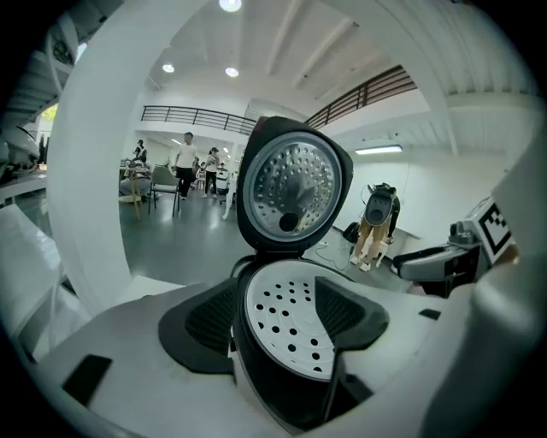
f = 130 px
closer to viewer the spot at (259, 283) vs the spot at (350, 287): The spot at (350, 287)
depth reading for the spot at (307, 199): 27.6 centimeters
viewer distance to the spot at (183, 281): 90.8 centimeters
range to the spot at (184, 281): 91.7 centimeters
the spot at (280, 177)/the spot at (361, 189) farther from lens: The spot at (361, 189)
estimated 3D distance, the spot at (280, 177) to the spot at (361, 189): 367.9 centimeters
